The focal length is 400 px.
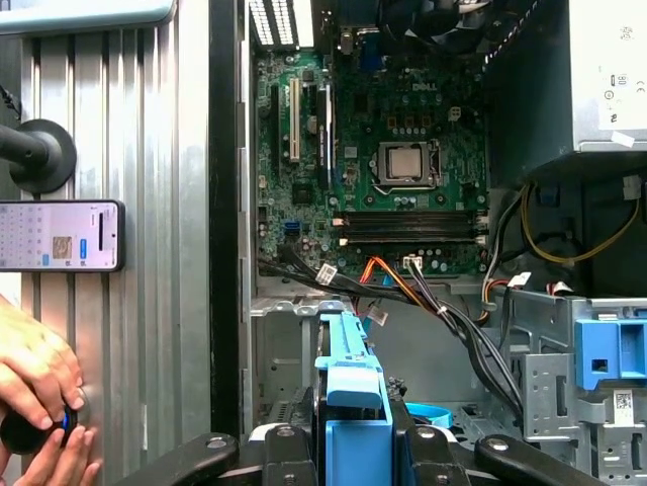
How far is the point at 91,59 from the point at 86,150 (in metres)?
0.105

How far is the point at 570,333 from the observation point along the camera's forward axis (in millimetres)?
280

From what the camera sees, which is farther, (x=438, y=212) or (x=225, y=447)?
(x=438, y=212)

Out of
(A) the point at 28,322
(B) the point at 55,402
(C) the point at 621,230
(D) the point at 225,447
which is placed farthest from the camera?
(A) the point at 28,322

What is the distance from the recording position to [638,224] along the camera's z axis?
0.347 m

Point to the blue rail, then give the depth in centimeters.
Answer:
[355, 385], 12.5 centimeters

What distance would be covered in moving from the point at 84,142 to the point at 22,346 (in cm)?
22.7

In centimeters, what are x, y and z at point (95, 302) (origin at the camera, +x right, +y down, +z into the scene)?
(-25.5, 6.1, 44.4)

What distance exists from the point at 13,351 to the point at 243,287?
0.289m

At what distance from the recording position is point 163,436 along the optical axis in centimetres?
44.2

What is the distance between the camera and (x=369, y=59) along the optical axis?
422 millimetres

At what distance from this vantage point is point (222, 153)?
0.271 m

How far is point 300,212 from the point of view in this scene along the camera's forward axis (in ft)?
1.397

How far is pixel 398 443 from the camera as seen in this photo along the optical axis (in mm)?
117

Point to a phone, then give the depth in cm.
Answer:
(61, 234), 43.5 cm

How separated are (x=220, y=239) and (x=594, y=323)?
0.259 metres

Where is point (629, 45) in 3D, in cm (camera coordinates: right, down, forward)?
(21.9, -14.5, 28.3)

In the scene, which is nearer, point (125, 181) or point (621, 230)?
point (621, 230)

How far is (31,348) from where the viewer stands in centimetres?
40.5
